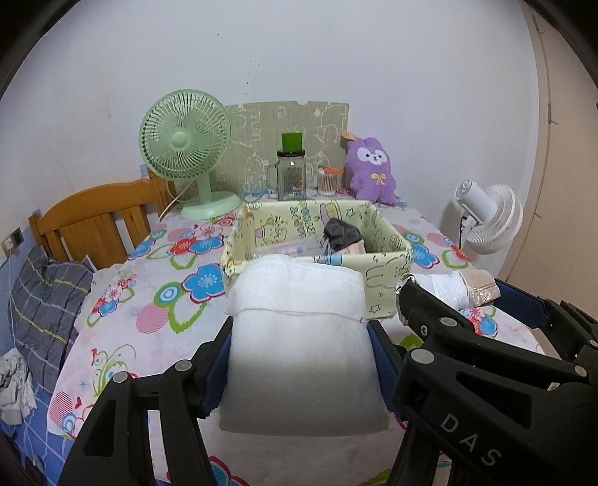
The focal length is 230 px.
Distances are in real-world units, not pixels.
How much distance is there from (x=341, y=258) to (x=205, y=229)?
0.380 m

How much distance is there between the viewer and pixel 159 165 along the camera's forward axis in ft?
1.348

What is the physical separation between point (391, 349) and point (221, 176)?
70.8 centimetres

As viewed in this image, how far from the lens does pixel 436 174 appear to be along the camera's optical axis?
71.4cm

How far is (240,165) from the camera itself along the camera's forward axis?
0.645 meters

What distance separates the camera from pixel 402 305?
11.3 cm

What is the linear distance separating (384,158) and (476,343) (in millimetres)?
647

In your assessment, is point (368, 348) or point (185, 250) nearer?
point (368, 348)

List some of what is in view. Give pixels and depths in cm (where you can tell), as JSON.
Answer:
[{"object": "yellow cartoon-print fabric box", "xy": [388, 272], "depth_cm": 22.2}, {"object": "green table fan", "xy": [187, 150], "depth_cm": 39.8}, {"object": "wooden chair", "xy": [93, 224]}, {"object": "flowered tablecloth", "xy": [160, 299], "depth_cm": 30.0}, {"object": "small cotton-swab jar", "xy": [329, 181], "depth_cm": 62.2}]

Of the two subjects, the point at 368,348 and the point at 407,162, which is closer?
the point at 368,348

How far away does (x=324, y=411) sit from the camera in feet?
0.249

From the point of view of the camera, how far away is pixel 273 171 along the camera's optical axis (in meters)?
0.669

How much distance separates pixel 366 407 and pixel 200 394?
63 mm

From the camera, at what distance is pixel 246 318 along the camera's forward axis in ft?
0.314

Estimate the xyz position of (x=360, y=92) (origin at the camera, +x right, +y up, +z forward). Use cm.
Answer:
(17.9, 51.2, 54.7)

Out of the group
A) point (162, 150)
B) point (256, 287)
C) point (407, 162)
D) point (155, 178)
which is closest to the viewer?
point (256, 287)

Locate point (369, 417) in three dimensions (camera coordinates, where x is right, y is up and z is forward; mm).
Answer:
(28, -64, 75)

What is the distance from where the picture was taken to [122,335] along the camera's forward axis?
9.30 inches
